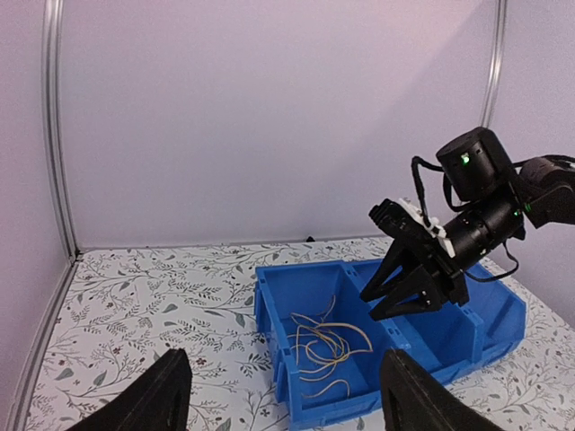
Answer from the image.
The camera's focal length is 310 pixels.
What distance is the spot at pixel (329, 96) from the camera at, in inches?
26.6 inches.

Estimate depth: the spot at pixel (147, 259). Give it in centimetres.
63.1 centimetres.

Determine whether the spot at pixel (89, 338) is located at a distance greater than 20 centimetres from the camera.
Yes.

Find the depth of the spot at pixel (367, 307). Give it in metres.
0.416 metres.

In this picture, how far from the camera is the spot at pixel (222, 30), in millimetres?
549 millimetres.

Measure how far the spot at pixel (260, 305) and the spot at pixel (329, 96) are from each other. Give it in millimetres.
489 millimetres.

